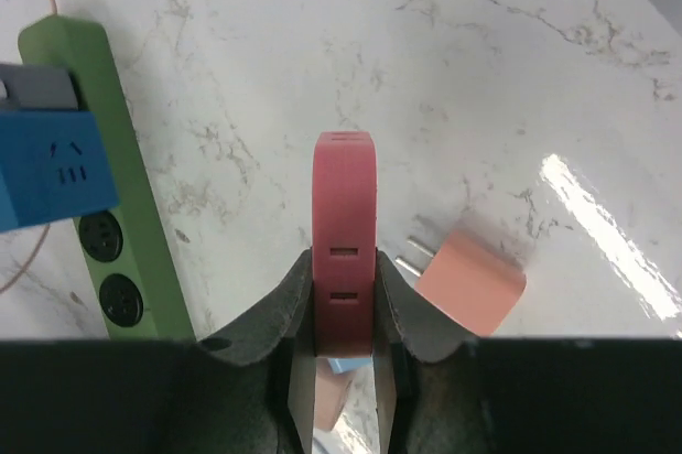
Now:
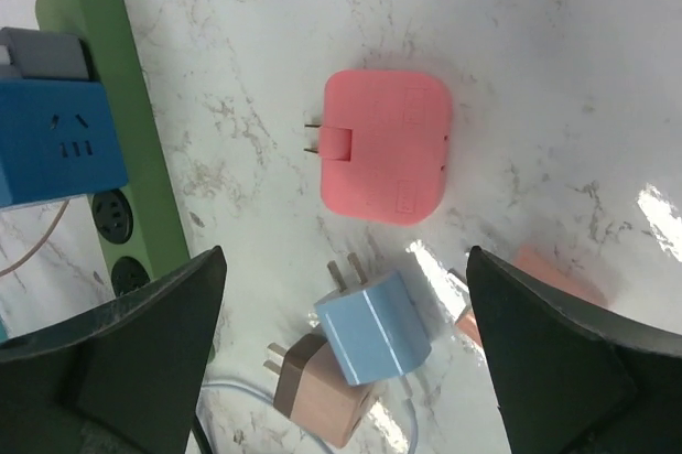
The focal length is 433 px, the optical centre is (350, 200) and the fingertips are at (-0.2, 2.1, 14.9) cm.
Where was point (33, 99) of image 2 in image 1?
[34, 130]
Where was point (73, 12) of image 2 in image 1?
[61, 47]
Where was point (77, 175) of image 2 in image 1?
[74, 198]
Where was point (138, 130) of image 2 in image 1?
[124, 155]
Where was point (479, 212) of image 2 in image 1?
[441, 216]
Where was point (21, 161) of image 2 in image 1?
[27, 186]
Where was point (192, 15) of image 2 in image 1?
[176, 50]
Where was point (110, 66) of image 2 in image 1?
[97, 96]
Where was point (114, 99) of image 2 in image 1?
[102, 127]
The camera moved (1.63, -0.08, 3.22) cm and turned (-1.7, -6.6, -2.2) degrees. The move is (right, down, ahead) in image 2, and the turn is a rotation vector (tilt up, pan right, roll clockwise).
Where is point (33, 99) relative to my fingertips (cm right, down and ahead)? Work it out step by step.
In image 1: (34, 130)
Lens distortion: small
Without the rotation = (34, 130) rotated by (1.7, 6.6, 2.2) degrees = (106, 112)
Disparity in x = 106 - 33 = 73 px
Pixels from centre = 106 - 350 = -244 px
Depth = (focal length * move right - pixels from centre * move ahead) / disparity = (433 * 1.63 - (-244) * 3.22) / 73 = (705.79 - (-785.68)) / 73 = 1491.47 / 73 = 20.4 cm
Right of the camera: about -15.2 cm
Down from the camera: about -4.8 cm
Offset = (right, down, depth) - fingertips = (-15.2, -4.8, 20.4) - (-0.2, 2.1, 14.9) = (-15.0, -6.9, 5.5) cm
Would closing now pinch that exact spot? no
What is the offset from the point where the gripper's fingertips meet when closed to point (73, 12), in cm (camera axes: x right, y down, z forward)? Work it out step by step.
In image 1: (61, 47)
Lens distortion: small
Without the rotation = (61, 47) rotated by (1.7, 6.6, 2.2) degrees = (131, 33)
Disparity in x = 131 - 73 = 58 px
Pixels from centre = 131 - 350 = -219 px
Depth = (focal length * move right - pixels from centre * move ahead) / disparity = (433 * 1.63 - (-219) * 3.22) / 58 = (705.79 - (-705.18)) / 58 = 1410.97 / 58 = 24.3 cm
Right of the camera: about -15.8 cm
Down from the camera: about -10.7 cm
Offset = (right, down, depth) - fingertips = (-15.8, -10.7, 24.3) - (-0.2, 2.1, 14.9) = (-15.6, -12.8, 9.4) cm
Would closing now pinch that exact spot? no
